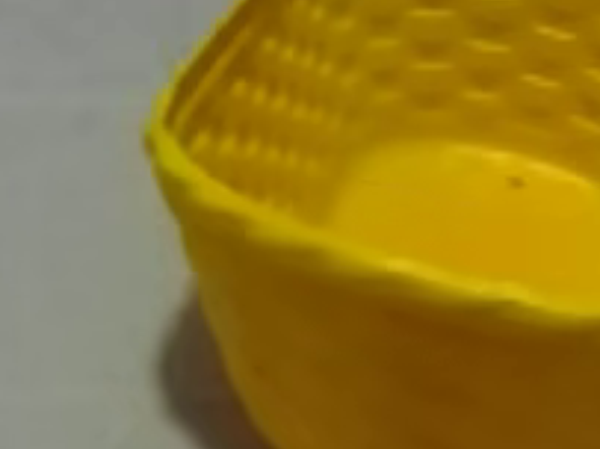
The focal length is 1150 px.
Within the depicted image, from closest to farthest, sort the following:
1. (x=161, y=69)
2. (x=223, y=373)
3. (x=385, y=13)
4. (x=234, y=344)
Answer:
(x=234, y=344)
(x=223, y=373)
(x=385, y=13)
(x=161, y=69)

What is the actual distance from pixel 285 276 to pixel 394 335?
0.028 metres

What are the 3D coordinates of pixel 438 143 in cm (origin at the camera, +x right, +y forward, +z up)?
(5.5, 45.4, 3.2)

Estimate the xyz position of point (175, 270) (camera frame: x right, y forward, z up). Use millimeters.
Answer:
(-43, 396, -16)

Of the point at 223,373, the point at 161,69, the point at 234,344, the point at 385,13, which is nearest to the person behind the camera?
the point at 234,344

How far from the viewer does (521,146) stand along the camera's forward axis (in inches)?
17.75

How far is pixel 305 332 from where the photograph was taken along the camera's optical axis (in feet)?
0.896

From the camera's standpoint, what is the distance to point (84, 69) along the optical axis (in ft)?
1.623

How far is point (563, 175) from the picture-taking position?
446mm

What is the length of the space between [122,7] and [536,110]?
0.688 ft

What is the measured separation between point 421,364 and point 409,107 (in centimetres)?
20.0

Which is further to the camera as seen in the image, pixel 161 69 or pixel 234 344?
pixel 161 69

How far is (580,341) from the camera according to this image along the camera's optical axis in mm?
248

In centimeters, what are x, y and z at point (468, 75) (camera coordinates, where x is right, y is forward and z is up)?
(6.5, 44.2, 5.9)

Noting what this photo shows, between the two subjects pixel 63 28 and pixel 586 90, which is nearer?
pixel 586 90

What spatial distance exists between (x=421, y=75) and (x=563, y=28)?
5.8 centimetres

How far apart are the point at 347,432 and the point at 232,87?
4.29 inches

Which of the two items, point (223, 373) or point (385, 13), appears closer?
point (223, 373)

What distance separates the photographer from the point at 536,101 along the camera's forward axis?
1.450 ft

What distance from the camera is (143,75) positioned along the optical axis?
0.493 m

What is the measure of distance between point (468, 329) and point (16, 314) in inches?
7.11

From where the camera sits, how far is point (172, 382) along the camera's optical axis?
356 mm

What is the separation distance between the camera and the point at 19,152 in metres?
0.445
